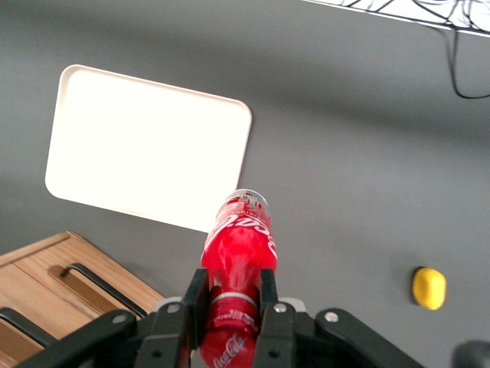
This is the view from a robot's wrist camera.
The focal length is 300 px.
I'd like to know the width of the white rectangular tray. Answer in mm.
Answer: 265
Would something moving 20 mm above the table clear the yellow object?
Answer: No.
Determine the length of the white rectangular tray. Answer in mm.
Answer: 381
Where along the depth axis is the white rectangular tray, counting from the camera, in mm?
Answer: 583
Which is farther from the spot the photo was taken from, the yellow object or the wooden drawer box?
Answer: yellow object
